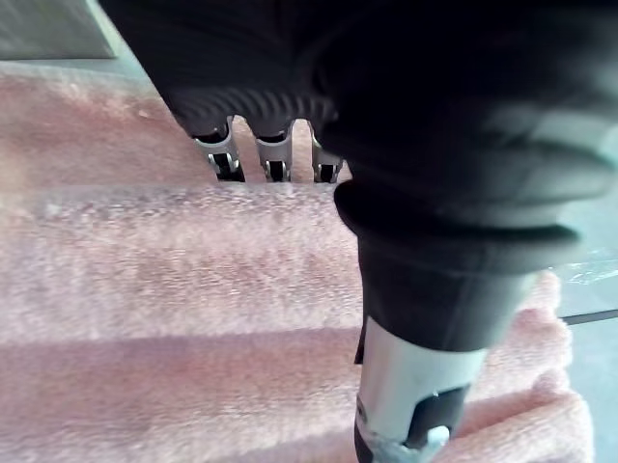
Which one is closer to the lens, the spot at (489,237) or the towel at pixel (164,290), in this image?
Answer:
the spot at (489,237)
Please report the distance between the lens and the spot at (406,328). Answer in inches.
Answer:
around 2.6 inches
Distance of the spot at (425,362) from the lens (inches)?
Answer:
around 2.6 inches
